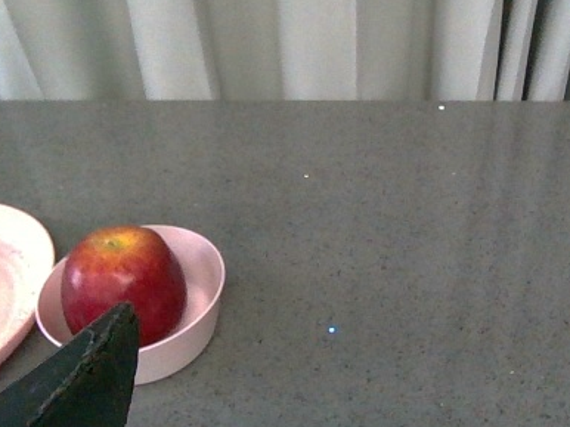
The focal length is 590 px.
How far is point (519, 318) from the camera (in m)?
0.41
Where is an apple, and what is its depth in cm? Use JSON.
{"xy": [123, 262], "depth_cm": 35.3}
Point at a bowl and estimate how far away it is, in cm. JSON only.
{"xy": [200, 257], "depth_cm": 41.9}
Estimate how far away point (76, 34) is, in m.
0.69
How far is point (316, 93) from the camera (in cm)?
71.8
